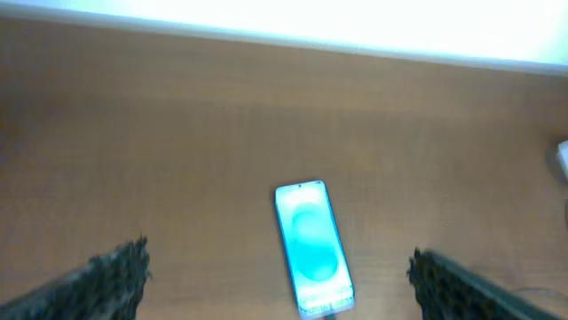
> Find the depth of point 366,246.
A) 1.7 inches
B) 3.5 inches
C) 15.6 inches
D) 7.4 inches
C)
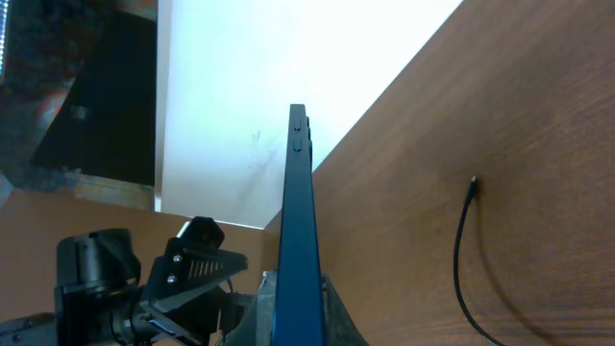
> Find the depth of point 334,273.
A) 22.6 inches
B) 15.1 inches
A)
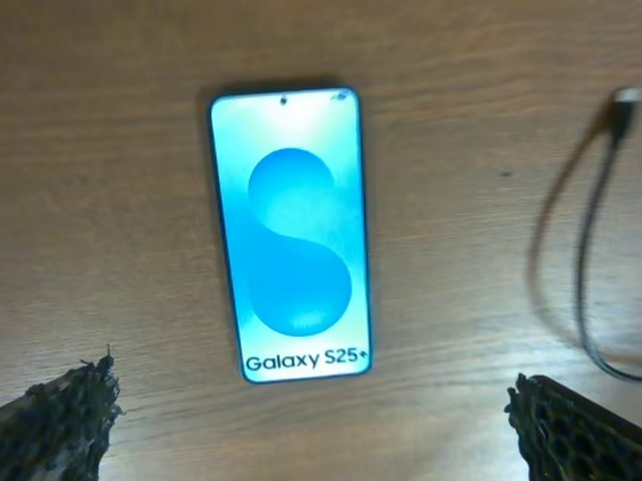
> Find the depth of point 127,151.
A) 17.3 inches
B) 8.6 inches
B)
